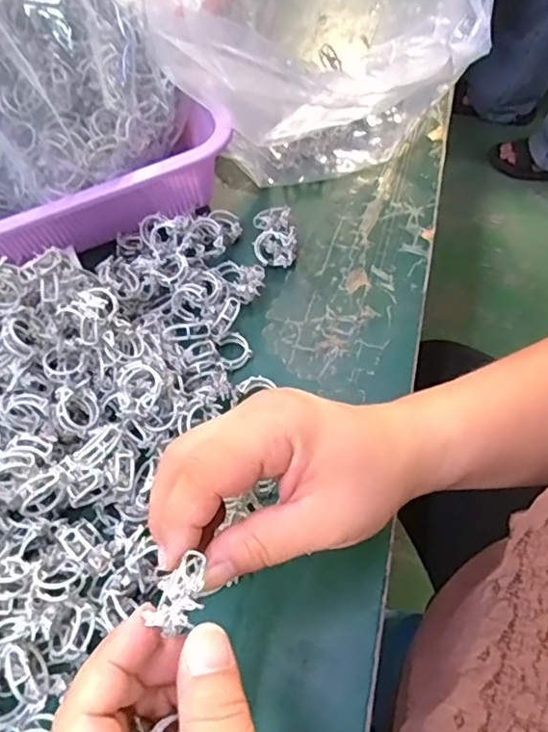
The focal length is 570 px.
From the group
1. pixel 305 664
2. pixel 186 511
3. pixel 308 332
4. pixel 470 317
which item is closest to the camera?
pixel 186 511

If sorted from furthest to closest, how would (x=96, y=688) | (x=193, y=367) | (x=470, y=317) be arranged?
1. (x=470, y=317)
2. (x=193, y=367)
3. (x=96, y=688)

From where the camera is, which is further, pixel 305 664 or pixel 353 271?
pixel 353 271

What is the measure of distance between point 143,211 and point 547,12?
1.112 m

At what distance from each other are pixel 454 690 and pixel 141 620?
13.3 cm

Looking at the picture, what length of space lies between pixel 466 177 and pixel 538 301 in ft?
1.225

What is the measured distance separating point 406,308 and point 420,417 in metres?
0.156

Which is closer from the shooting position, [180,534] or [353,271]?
[180,534]

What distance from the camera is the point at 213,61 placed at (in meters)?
0.300

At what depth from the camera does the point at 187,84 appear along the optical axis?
353 mm

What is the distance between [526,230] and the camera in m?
1.319

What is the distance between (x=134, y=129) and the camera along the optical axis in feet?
1.259

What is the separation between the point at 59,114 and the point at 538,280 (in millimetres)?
1126

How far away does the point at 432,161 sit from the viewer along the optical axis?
1.503 feet

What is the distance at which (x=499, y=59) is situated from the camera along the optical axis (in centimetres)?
128.4

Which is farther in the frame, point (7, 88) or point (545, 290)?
point (545, 290)

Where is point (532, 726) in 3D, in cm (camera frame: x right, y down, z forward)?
(8.0, 11.2, 17.9)

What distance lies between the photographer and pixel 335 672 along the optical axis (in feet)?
0.952

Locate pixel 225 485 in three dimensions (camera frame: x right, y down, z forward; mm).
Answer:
(-18, 44, 212)

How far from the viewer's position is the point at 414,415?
9.89 inches

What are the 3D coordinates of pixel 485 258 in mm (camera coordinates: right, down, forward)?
(479, -243, 1293)

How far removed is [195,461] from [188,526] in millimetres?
24

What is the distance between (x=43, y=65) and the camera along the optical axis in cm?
38.5
